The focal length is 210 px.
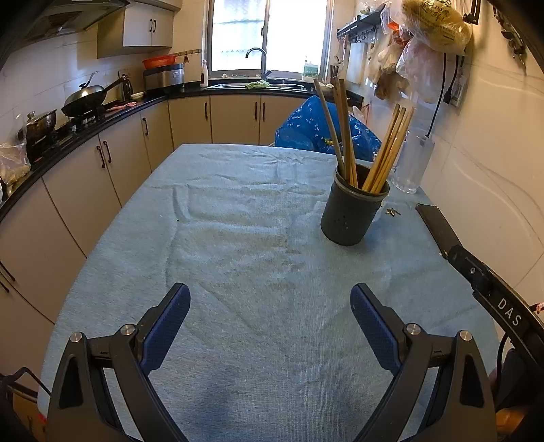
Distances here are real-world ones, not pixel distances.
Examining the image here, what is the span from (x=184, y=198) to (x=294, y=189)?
0.686 ft

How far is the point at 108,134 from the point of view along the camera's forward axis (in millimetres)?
769

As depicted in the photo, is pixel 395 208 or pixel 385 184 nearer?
pixel 385 184

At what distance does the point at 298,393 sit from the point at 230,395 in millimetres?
66

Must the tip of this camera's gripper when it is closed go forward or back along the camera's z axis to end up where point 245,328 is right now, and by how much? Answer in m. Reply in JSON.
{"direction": "forward", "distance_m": 0.073}

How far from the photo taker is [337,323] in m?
0.212

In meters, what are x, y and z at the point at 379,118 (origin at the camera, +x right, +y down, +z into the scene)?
(0.613, -0.611, 0.947)

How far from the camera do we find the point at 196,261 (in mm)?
262

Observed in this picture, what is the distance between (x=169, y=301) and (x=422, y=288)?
326 mm

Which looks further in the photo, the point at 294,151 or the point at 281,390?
the point at 294,151

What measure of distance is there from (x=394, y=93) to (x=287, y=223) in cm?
98.5

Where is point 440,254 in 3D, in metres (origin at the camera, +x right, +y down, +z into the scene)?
(0.326, 0.054, 0.302)

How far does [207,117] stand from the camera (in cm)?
134.6

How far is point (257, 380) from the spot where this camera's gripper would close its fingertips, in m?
0.119

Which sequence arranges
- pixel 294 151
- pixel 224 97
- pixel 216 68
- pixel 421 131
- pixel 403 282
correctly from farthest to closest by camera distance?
pixel 216 68, pixel 224 97, pixel 421 131, pixel 294 151, pixel 403 282

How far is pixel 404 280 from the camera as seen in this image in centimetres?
26.0

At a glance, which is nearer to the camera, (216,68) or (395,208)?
(395,208)

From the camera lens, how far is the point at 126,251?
256mm

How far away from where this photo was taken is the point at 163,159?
1.419 meters

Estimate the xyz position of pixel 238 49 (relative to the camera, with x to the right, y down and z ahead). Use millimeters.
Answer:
(-311, -1706, 1453)

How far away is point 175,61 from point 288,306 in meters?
2.243

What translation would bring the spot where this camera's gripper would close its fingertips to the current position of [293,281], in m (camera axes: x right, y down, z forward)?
(0.029, 0.033, 0.123)

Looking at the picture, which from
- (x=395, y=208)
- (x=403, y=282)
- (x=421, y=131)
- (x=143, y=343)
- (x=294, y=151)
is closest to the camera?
(x=143, y=343)

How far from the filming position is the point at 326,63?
4.701 ft

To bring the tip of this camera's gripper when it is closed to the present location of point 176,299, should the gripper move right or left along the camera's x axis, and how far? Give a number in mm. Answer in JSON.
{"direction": "left", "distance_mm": 48}

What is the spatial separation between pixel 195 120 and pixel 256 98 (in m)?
0.495

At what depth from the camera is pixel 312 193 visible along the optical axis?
40.2cm
